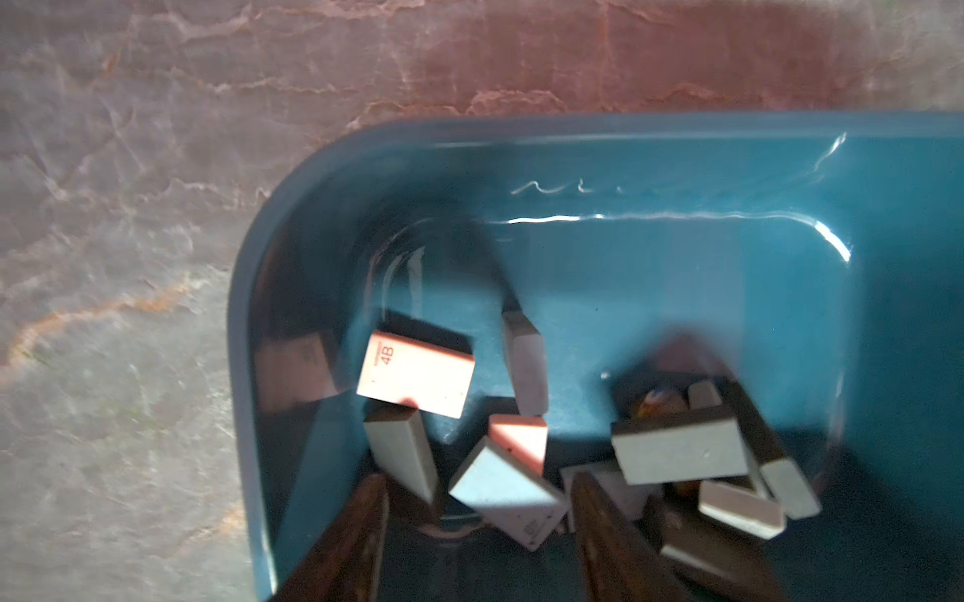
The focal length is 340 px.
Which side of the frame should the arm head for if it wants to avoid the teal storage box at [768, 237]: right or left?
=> left
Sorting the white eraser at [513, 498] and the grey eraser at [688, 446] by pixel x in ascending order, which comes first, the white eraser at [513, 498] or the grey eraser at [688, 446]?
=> the white eraser
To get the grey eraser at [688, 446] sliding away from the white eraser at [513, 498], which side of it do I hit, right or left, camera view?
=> left
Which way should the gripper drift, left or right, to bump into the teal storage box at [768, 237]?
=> right
